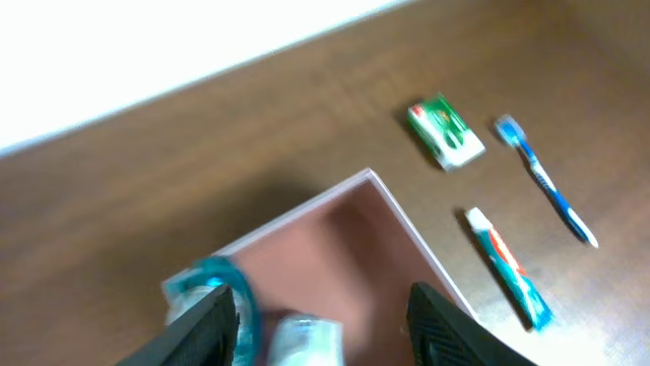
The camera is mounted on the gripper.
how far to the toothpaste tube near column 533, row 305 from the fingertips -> approximately 36.5 centimeters
